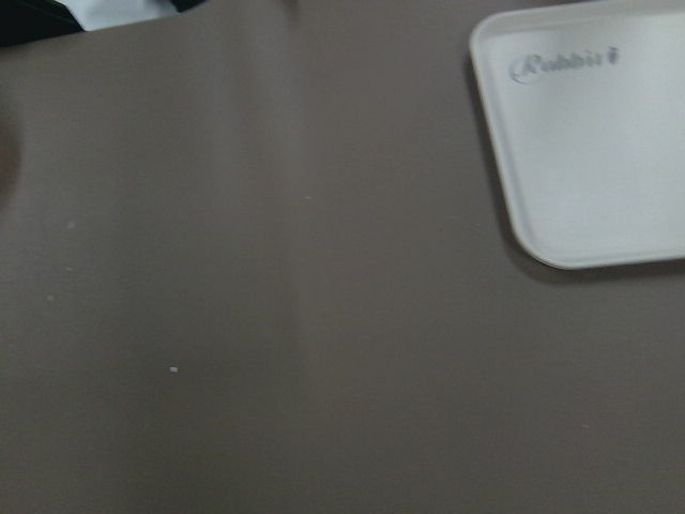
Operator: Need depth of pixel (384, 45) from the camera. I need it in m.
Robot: 0.429
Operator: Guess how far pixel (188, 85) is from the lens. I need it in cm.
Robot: 43.5
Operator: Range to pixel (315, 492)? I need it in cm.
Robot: 30.6
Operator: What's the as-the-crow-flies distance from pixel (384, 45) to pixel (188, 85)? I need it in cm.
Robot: 17.4
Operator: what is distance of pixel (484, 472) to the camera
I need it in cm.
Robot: 30.0
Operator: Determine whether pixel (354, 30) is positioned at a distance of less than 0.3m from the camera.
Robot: no
